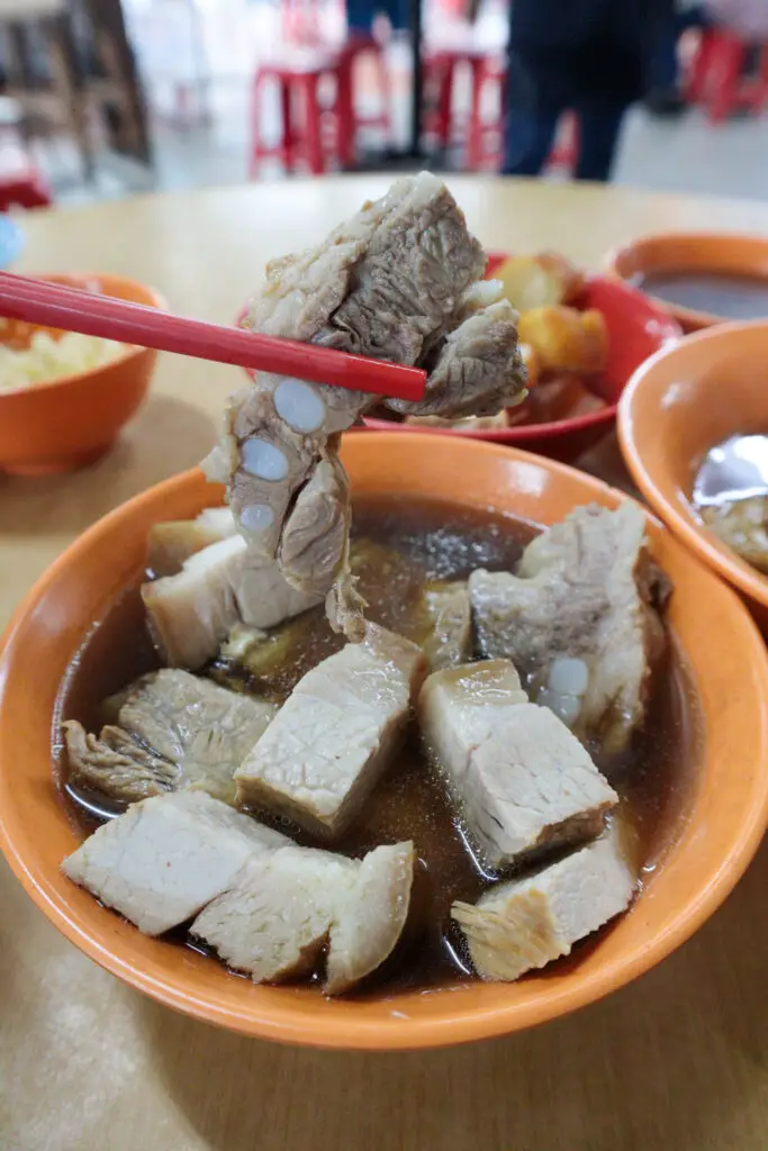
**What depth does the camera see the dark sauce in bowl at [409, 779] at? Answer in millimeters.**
245

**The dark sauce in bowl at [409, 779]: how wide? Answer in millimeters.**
143

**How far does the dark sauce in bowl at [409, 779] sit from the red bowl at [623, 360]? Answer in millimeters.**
182

